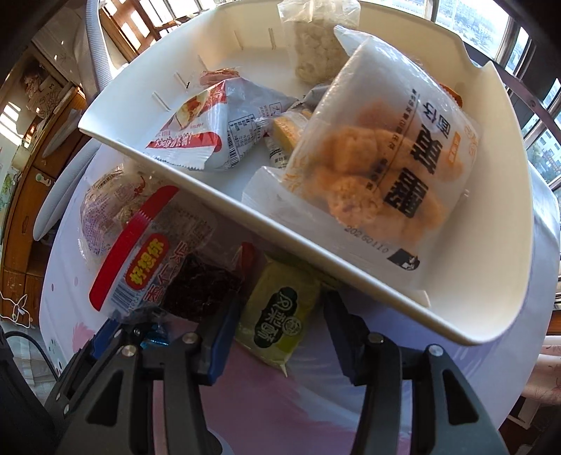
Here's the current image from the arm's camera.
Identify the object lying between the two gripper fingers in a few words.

A small green packet

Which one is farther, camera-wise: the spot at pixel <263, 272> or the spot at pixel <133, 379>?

The spot at pixel <263, 272>.

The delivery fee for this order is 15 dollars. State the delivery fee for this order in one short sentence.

The delivery fee is 15 dollars.

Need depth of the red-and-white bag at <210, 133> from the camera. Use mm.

Roughly 93 mm.

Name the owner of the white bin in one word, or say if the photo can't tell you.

Unknown

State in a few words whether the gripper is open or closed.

It is open

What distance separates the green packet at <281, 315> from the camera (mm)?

Roughly 114 mm.

